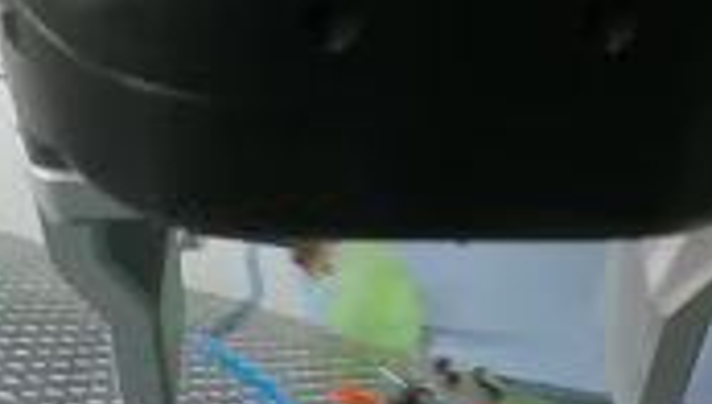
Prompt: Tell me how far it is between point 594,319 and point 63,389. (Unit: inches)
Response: 21.5

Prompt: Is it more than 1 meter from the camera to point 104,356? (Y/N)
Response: N

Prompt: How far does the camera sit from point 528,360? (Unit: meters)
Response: 0.905

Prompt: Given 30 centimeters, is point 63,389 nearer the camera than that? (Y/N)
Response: N

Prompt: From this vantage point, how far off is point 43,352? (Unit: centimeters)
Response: 61.5

